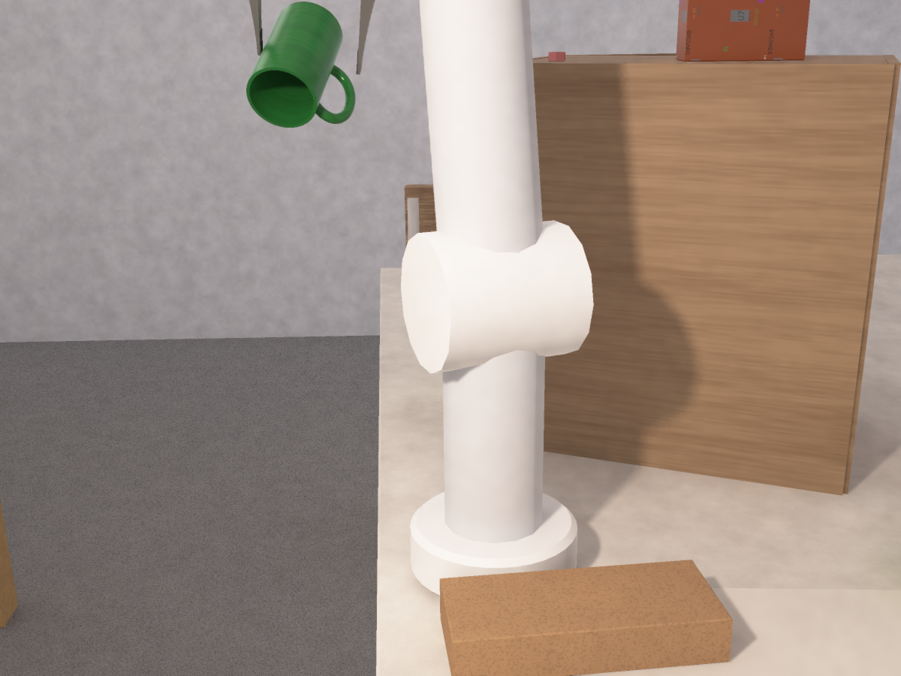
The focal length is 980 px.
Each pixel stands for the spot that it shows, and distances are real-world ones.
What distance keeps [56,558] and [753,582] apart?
2.12 metres

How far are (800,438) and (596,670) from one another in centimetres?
29.7

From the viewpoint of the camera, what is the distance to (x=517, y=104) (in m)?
0.56

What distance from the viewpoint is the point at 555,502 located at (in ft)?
2.20

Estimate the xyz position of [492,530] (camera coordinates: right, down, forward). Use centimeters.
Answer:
(2.6, 12.1, 61.7)

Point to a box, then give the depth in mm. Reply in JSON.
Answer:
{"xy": [583, 620], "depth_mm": 549}

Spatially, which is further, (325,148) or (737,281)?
(325,148)

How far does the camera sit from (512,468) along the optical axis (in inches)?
23.86

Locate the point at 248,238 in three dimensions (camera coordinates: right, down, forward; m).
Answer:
(-0.807, -0.397, 3.924)

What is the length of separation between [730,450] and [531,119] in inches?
13.51

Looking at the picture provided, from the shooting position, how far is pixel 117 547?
242.8 centimetres

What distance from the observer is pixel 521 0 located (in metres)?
0.56

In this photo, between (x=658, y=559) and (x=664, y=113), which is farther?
(x=664, y=113)

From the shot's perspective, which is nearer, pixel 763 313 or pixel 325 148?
pixel 763 313

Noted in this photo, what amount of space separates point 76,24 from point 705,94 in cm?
349.3

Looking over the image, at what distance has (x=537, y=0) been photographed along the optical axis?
3.68 metres

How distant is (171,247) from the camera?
3.93 meters

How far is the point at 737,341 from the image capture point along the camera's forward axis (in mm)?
749
